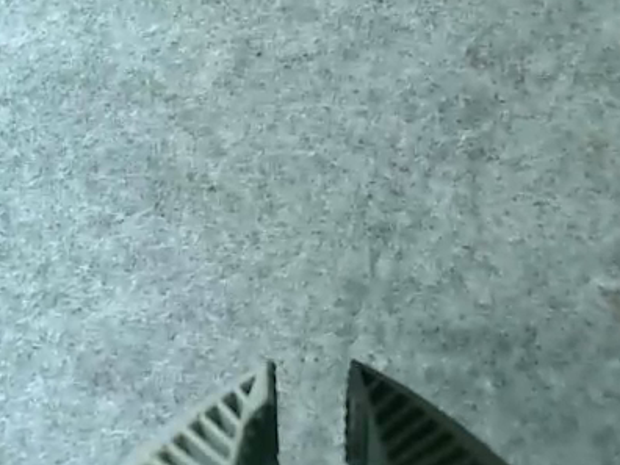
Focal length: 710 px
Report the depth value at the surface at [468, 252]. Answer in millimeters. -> 190 millimeters.
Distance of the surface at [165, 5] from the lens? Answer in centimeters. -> 23.0 centimeters.
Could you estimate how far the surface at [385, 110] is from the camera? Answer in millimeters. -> 206 millimeters.
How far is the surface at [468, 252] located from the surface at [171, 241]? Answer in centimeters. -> 8.4 centimeters.
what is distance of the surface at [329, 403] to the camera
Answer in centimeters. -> 18.4 centimeters.
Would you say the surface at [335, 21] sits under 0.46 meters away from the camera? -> Yes.
